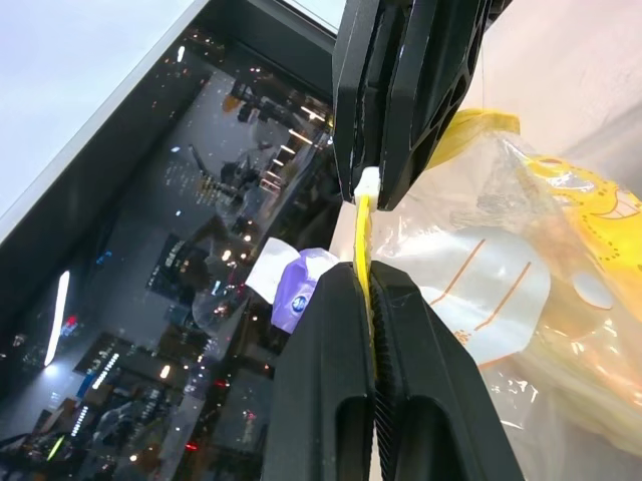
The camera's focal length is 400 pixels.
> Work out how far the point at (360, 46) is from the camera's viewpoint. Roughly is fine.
0.09 m
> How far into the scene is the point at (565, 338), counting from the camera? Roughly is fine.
0.12 m
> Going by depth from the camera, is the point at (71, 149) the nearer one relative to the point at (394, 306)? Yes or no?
No
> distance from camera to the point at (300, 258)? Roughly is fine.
0.59 m
